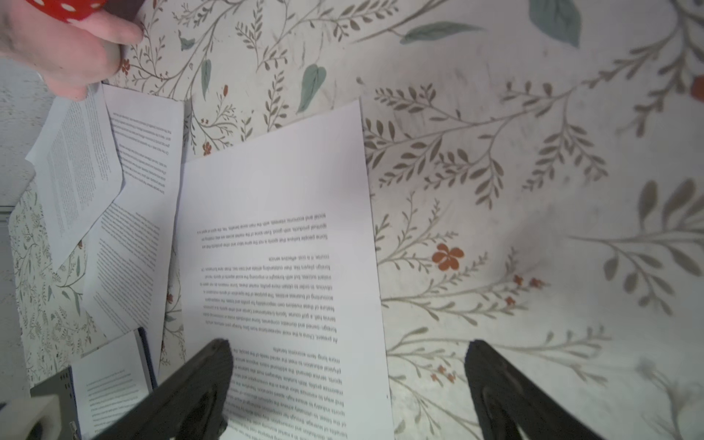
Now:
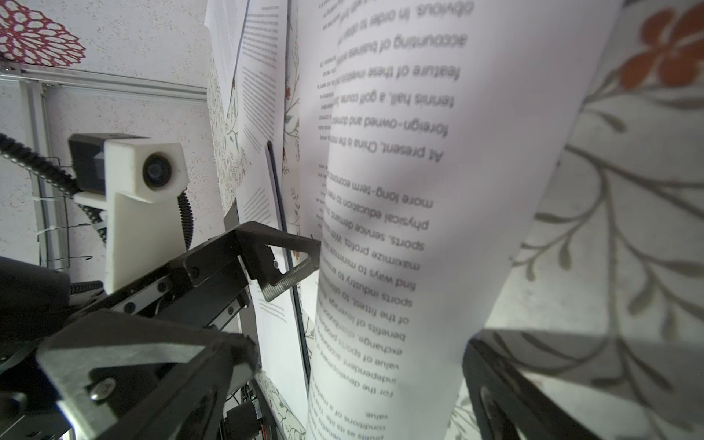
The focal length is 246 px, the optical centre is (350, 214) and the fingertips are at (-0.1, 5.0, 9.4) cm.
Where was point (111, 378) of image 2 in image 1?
out of view
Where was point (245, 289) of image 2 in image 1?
out of view
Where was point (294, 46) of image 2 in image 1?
[178, 268]
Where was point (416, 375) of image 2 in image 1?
out of view
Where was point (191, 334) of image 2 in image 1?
out of view
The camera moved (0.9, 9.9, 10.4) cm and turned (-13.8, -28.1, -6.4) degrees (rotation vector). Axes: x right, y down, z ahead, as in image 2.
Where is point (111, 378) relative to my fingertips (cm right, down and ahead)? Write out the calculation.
Same point in image 1: out of view, so can't triangulate
Depth by eye ≈ 10.5 cm
Right of the camera ≈ -10.3 cm
Down from the camera ≈ 6.6 cm
Offset = (right, down, depth) - fingertips = (-10.3, 6.6, 10.5) - (-0.1, 5.0, 9.4) = (-10.2, 1.6, 1.1) cm
Between the fingers? no
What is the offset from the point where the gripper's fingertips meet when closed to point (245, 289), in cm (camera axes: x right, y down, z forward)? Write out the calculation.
Same point in image 1: out of view, so can't triangulate
Depth by eye ≈ 21.7 cm
Right of the camera ≈ -9.2 cm
Down from the camera ≈ 6.3 cm
Offset = (right, down, depth) - fingertips = (-9.2, 6.3, 21.7) - (-0.1, 5.0, 9.4) = (-9.1, 1.3, 12.3) cm
Between the fingers? no
